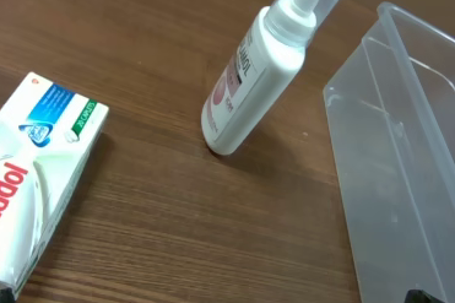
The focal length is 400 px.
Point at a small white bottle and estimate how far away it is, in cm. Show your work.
Position in the image: (265, 64)
Edges: (245, 38), (298, 71)
Apparent size = √((298 − 245)² + (71 − 38)²) = 62 px
True size ≈ 3.9 cm
Distance = focal length × true size / apparent size = 400 × 3.9 / 62 = 25.2 cm
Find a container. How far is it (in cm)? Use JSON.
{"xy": [453, 191], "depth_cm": 22.9}
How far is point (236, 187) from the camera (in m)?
0.291
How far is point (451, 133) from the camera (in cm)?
38.3
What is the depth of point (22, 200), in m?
0.192
